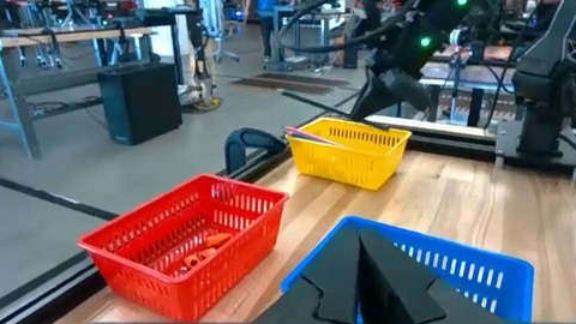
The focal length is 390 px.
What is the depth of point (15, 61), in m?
2.709
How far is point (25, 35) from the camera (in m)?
2.669
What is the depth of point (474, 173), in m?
0.571
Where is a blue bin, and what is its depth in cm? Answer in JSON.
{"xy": [489, 275], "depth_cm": 29.9}
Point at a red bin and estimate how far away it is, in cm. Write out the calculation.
Pixel: (139, 245)
Edges: (115, 292), (286, 194)
Size in pixels = sqrt((286 - 115)**2 + (292 - 194)**2) = 197 px
Real size ~ 16.7 cm
Depth = focal length * real size / size in pixels = 390 * 16.7 / 197 = 33.1 cm
